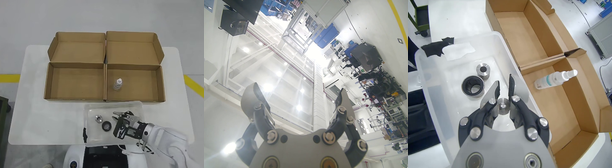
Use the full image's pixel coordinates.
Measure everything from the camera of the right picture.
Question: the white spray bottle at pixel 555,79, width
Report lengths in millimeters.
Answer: 39 mm.

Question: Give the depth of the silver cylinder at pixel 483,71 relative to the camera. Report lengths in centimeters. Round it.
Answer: 22 cm.

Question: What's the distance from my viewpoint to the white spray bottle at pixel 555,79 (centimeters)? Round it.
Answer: 20 cm.

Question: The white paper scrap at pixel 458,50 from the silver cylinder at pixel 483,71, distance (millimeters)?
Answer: 83 mm.

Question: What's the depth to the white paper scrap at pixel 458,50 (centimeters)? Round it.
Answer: 20 cm.

